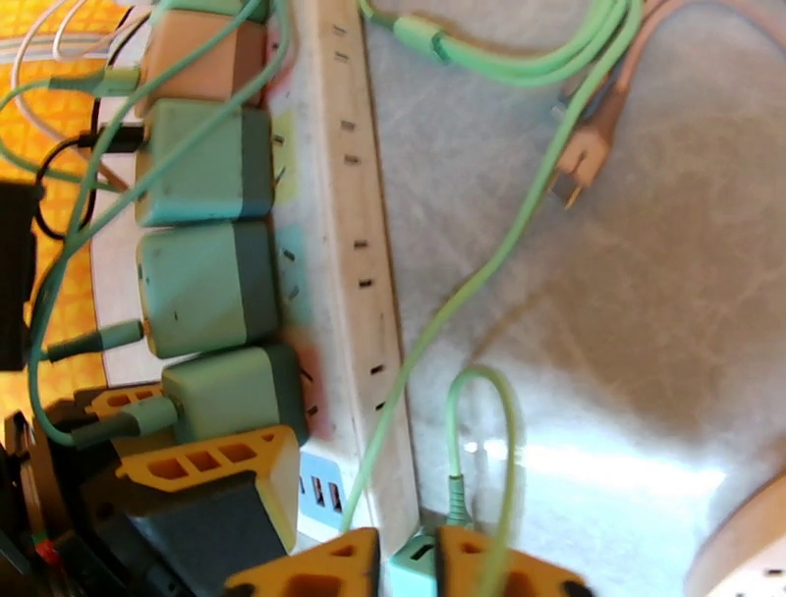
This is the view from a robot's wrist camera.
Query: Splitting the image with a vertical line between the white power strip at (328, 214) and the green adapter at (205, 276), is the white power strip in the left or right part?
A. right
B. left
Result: A
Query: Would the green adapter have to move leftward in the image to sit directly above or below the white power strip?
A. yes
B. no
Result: B
